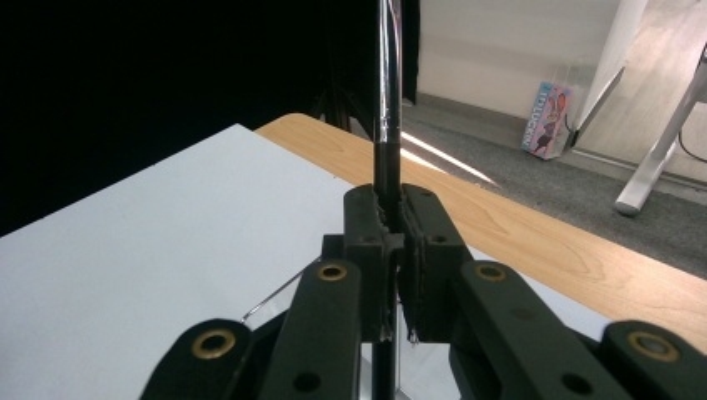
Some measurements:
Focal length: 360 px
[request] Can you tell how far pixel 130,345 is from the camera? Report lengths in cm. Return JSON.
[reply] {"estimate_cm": 26.2}
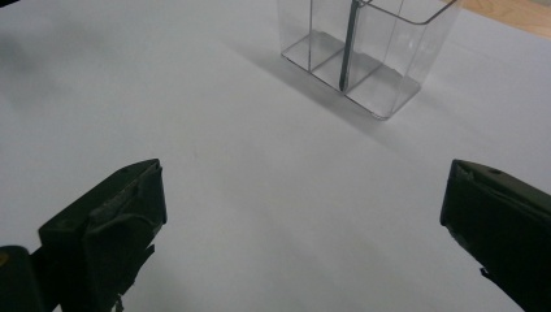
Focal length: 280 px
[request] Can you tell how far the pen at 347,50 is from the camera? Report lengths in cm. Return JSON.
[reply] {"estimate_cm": 20.9}
